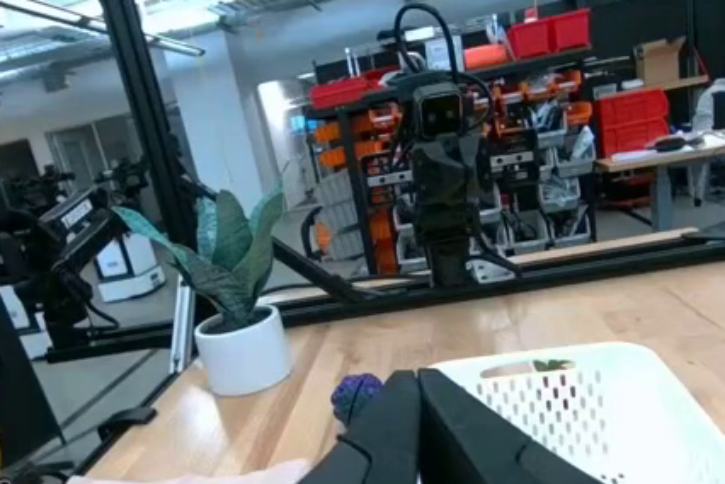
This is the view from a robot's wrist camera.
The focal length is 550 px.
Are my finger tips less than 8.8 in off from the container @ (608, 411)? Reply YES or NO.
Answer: NO
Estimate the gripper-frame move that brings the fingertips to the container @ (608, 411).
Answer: 6.1 in to the right; 5.7 in down; 8.7 in forward
